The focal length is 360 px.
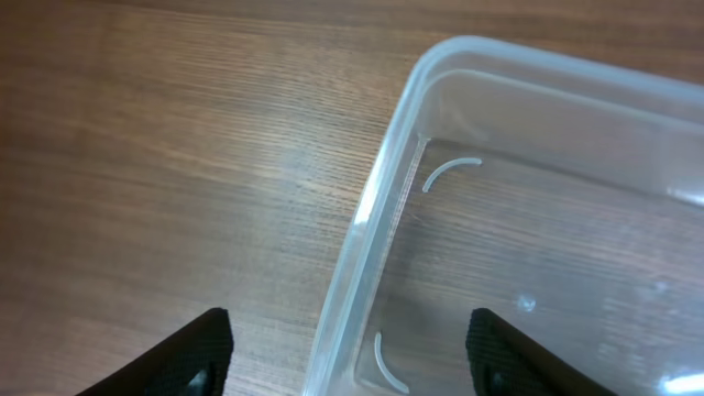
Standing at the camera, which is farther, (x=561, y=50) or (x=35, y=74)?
(x=35, y=74)

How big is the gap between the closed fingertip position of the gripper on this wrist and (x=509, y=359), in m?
0.040

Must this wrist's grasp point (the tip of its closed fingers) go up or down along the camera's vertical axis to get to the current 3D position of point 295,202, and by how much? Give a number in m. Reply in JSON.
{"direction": "up", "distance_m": 0.031}

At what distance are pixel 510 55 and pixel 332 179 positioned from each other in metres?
0.134

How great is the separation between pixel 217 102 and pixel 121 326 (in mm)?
166

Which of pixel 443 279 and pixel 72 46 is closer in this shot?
pixel 443 279

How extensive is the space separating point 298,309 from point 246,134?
0.119 metres

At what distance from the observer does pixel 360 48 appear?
0.755 ft

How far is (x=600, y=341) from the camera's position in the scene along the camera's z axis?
0.666 ft

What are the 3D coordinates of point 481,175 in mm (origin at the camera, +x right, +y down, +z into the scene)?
(77, -14, 216)

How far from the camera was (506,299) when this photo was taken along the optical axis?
211 millimetres

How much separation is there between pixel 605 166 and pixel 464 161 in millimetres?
81

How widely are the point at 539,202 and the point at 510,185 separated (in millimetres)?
19

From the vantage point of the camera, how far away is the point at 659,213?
20.2 centimetres

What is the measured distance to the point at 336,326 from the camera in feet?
0.731

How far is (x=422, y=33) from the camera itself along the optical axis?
0.226 metres

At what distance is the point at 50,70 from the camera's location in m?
0.259

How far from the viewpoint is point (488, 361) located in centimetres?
8.2

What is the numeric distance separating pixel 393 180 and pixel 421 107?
0.049m

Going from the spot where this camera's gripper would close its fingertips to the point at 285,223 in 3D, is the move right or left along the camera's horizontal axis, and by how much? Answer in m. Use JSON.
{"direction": "left", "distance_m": 0.043}

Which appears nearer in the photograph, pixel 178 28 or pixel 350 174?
pixel 350 174

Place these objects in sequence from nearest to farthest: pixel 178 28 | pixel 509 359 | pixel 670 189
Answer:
1. pixel 509 359
2. pixel 670 189
3. pixel 178 28

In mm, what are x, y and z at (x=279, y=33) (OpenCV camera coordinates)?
(-49, -111, 238)

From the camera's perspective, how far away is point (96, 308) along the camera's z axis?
24.5cm

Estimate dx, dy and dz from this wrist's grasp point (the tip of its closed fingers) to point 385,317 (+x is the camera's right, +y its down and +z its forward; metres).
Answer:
(0.021, 0.039, 0.124)

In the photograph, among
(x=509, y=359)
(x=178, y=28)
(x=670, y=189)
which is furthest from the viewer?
(x=178, y=28)

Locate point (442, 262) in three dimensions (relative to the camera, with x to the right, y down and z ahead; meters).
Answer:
(0.054, 0.039, 0.217)
